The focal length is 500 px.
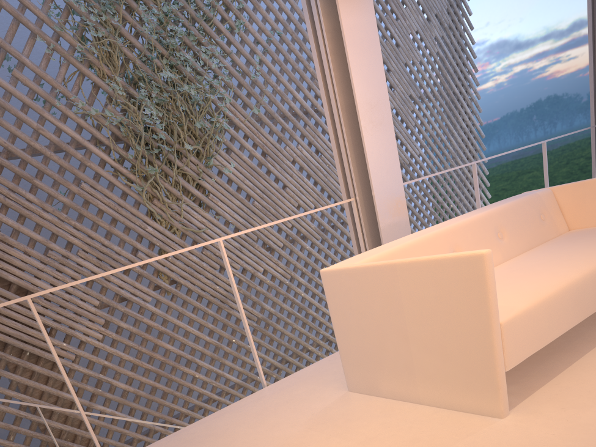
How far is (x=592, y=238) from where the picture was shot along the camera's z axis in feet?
4.99

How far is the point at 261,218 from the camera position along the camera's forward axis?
3.58 meters

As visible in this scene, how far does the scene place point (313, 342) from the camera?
380cm

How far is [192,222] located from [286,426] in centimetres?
212

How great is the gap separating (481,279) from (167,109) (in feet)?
8.53

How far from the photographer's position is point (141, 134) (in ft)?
10.1

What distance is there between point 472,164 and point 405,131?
2412 mm

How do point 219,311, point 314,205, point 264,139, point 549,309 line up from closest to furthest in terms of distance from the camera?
1. point 549,309
2. point 219,311
3. point 264,139
4. point 314,205

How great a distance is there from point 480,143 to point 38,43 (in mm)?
3875

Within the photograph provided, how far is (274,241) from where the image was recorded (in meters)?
3.61

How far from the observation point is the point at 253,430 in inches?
49.8

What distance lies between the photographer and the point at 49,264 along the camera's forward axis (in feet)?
8.55

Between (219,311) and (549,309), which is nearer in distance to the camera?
(549,309)

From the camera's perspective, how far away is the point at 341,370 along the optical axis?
62.3 inches

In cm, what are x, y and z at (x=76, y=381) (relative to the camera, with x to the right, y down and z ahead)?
(-116, 77, 254)

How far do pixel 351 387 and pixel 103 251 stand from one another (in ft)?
6.17

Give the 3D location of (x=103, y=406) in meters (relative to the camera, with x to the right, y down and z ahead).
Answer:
(-1.07, 0.94, 2.59)

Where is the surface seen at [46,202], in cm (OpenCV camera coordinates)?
(-125, -9, 273)

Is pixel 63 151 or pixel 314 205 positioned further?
pixel 314 205

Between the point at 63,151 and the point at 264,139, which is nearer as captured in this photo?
the point at 63,151

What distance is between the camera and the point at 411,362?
3.84 feet

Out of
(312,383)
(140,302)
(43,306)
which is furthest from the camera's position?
(140,302)

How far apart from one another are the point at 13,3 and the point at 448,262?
4149mm
